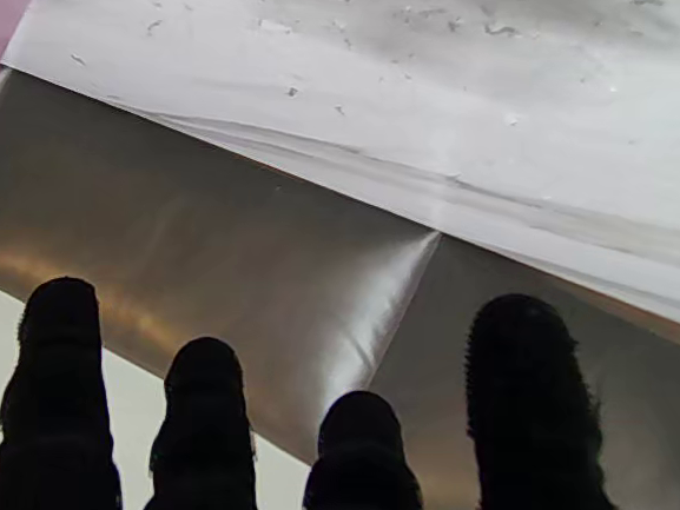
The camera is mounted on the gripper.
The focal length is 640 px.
**How far would I have to move to get from point <268, 454> to point <146, 375> in a straight line, in cm?**
Around 11.3 cm

**What's the camera depth reading for point <226, 220>, in cm?**
Around 51.7 cm

**How far into the scene is point <649, 316>, counting from the camera, in cm?**
Around 49.8 cm

**depth of point <526, 31>
(Unit: cm)**
Around 18.2 cm

